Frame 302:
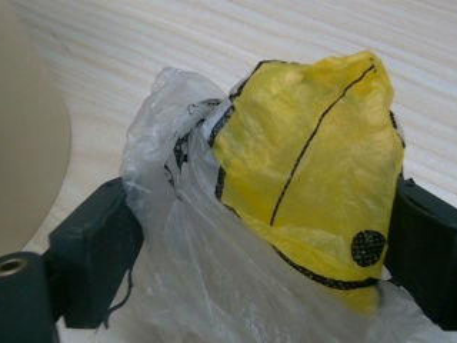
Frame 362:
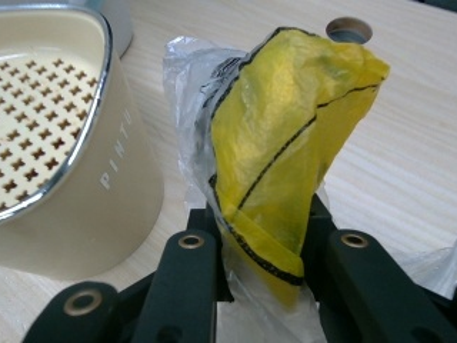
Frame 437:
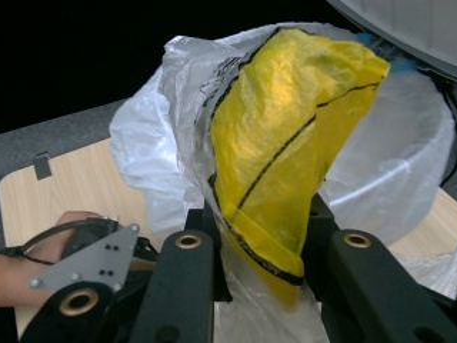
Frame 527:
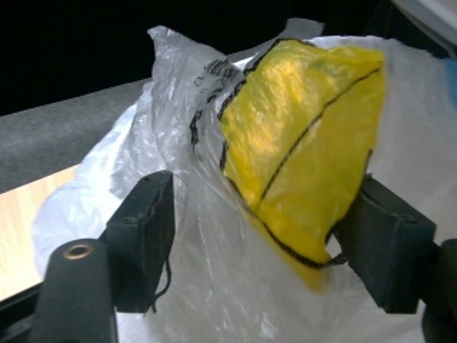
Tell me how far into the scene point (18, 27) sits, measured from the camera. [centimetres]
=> 101.7 cm
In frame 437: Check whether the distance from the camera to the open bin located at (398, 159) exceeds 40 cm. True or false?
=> false
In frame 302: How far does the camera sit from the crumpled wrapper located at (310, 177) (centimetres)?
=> 7.8 cm
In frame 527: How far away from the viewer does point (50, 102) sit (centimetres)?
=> 130.6 cm
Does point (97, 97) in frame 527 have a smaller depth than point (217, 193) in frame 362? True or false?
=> false
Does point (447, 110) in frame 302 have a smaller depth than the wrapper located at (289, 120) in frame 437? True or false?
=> false
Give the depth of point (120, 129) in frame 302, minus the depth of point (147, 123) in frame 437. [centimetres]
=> -8.5 cm
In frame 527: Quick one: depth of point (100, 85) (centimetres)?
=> 133.7 cm
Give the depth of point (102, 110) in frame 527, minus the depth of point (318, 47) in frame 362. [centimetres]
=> 124.1 cm
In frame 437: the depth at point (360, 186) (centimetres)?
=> 18.4 cm
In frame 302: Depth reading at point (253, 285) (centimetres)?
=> 8.1 cm
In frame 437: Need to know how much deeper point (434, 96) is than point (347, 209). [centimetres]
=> 4.9 cm
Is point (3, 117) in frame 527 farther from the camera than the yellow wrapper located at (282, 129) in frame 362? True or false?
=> true
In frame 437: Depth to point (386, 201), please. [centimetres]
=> 19.9 cm
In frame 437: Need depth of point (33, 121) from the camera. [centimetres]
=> 140.7 cm
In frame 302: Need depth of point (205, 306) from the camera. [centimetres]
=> 8.4 cm
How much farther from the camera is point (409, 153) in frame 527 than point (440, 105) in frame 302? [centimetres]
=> 4.8 cm
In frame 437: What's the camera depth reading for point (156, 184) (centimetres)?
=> 19.5 cm
